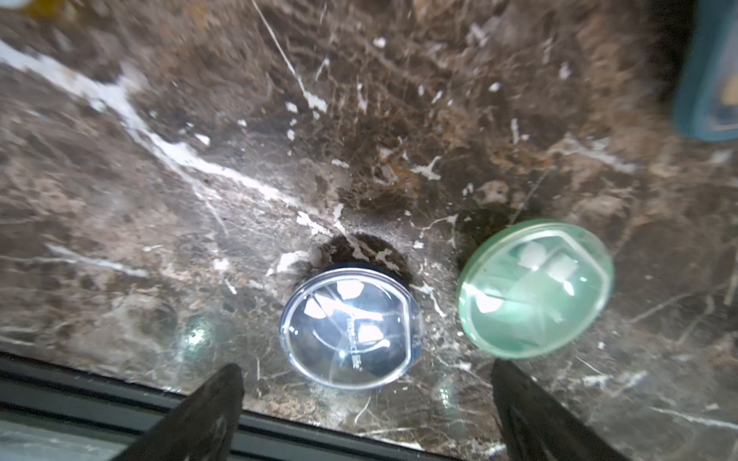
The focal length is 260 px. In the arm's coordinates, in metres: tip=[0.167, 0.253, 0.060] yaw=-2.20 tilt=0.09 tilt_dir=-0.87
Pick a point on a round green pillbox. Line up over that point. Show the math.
Round green pillbox: at (535, 287)
Going straight down, the gripper lands at: (368, 304)
Offset right in the picture ≈ 0.089 m
Offset up in the picture ≈ 0.005 m
Picture right, in the arm's axes = (cos(yaw), sin(yaw)) = (cos(-2.20), sin(-2.20)) = (-0.589, -0.808)
Picture up, in the arm's axes = (-sin(yaw), cos(yaw)) = (0.808, -0.589)
Move = offset right × picture right + offset up × picture up = 0.089 × (-0.589, -0.808) + 0.005 × (0.808, -0.589) = (-0.048, -0.075) m
Goal = tip + move = (0.167, 0.253) + (-0.048, -0.075) = (0.119, 0.178) m
Length of the move = √((-0.048)² + (-0.075)²) = 0.089 m
Lined up before moving (within 0.02 m)? 0.089 ≥ 0.02, so no
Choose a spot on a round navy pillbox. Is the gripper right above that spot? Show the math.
Round navy pillbox: at (351, 327)
Going straight down, the gripper lands at: (368, 304)
Offset right in the picture ≈ -0.009 m
Offset up in the picture ≈ -0.014 m
Picture right, in the arm's axes = (cos(yaw), sin(yaw)) = (cos(-2.20), sin(-2.20)) = (-0.589, -0.808)
Picture up, in the arm's axes = (-sin(yaw), cos(yaw)) = (0.808, -0.589)
Move = offset right × picture right + offset up × picture up = -0.009 × (-0.589, -0.808) + (-0.014) × (0.808, -0.589) = (-0.006, 0.016) m
Goal = tip + move = (0.167, 0.253) + (-0.006, 0.016) = (0.161, 0.269) m
Length of the move = √((-0.006)² + 0.016²) = 0.017 m
Lined up (within 0.02 m)? 0.017 < 0.02, so yes
